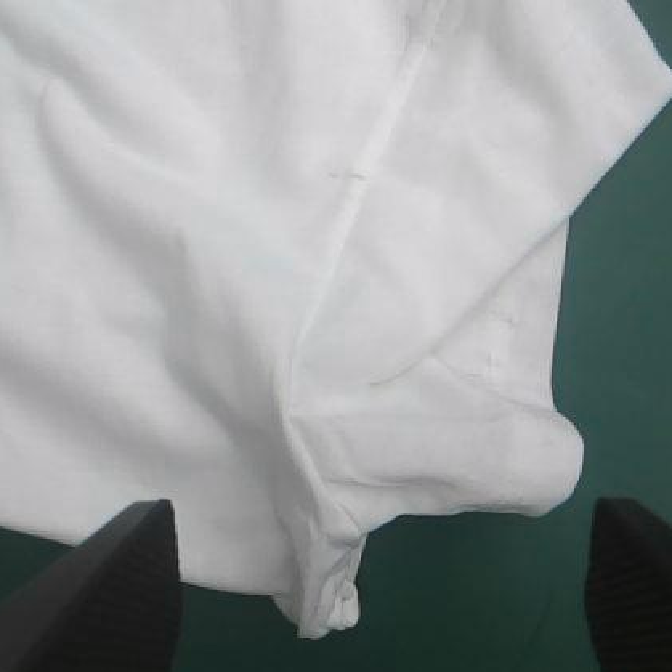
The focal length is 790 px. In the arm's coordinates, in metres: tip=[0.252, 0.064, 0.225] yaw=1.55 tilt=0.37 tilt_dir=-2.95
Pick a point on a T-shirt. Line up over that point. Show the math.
T-shirt: pixel (218, 257)
Where the gripper would land: (402, 452)
Offset right in the picture ≈ -0.061 m
Offset up in the picture ≈ 0.060 m
Picture right, in the arm's axes = (cos(yaw), sin(yaw)) = (cos(1.55), sin(1.55)) = (0.021, 1.000)
Picture up, in the arm's axes = (-sin(yaw), cos(yaw)) = (-1.000, 0.021)
Move = offset right × picture right + offset up × picture up = -0.061 × (0.021, 1.000) + 0.060 × (-1.000, 0.021) = (-0.061, -0.060) m
Goal = tip + move = (0.252, 0.064) + (-0.061, -0.060) = (0.191, 0.004) m
Distance to move = √((-0.061)² + (-0.060)²) = 0.086 m
Lined up before the move (within 0.02 m)? 0.086 ≥ 0.02, so no
